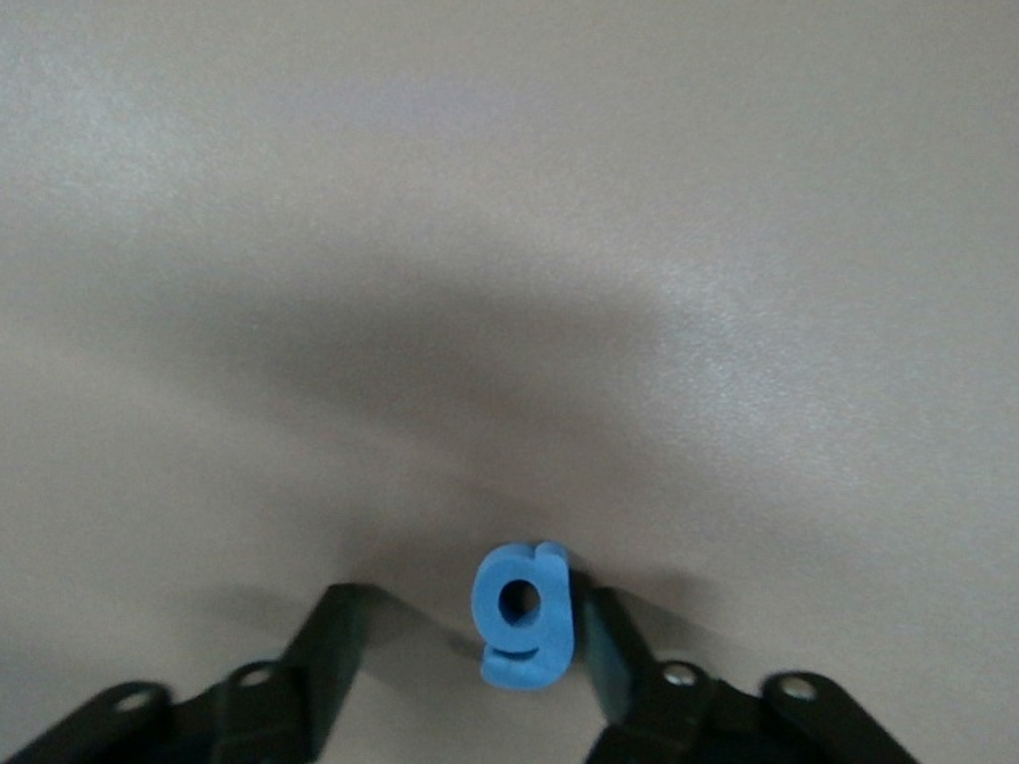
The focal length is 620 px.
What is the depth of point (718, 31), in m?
0.138
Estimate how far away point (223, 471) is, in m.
0.152
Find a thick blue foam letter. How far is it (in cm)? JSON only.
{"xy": [529, 635], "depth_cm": 14.0}
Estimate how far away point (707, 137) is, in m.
0.140
